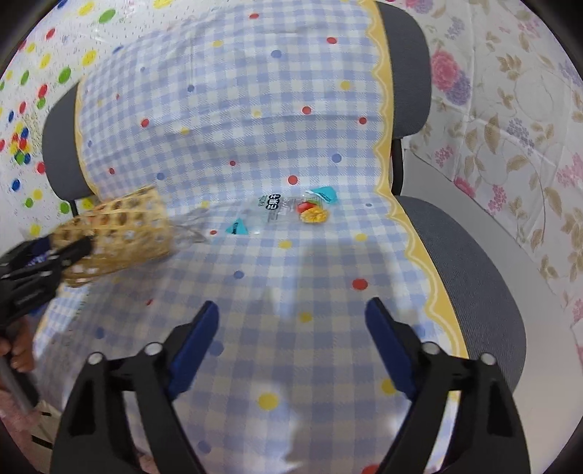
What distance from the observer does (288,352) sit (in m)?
0.163

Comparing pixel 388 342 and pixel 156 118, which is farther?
pixel 156 118

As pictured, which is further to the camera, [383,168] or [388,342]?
[383,168]

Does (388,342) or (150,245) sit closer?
(388,342)

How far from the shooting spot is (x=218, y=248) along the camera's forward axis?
25.9cm

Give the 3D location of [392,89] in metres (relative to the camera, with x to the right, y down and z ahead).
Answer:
(0.149, -0.230, 0.244)

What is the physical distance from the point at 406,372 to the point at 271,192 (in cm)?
32.5

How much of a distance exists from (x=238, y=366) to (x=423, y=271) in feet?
0.645

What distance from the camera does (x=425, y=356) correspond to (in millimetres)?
63

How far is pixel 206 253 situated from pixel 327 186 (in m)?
0.209

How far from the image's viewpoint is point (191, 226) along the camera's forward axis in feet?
0.993

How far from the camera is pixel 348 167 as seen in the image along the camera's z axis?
0.331 m

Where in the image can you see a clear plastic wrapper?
[288,213]

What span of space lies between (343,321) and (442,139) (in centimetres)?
53.1

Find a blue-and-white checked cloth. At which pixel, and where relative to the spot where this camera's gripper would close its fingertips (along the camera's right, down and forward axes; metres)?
(254, 138), offset (-0.053, -0.194, 0.170)

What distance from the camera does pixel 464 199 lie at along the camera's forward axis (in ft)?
1.342

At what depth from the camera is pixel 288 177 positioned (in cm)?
34.5

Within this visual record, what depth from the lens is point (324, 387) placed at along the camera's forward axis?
0.459ft

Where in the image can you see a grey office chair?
(474, 262)

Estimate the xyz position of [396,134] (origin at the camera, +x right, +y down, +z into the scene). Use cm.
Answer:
(16.4, -17.4, 28.9)
